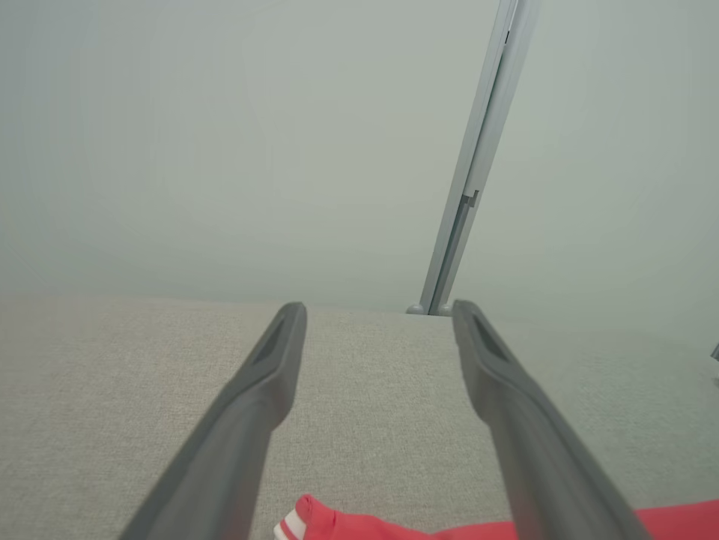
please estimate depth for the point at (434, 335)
0.444 metres
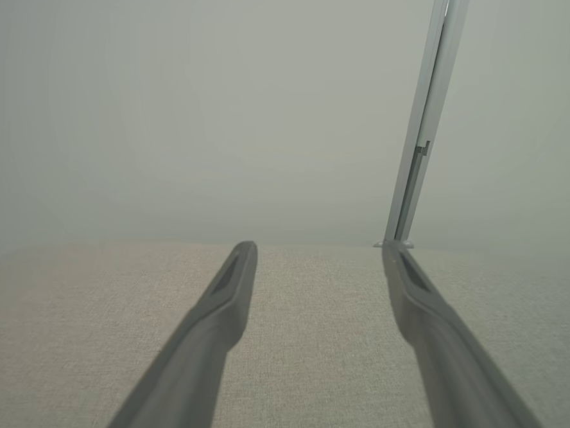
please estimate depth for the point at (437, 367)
0.064 metres
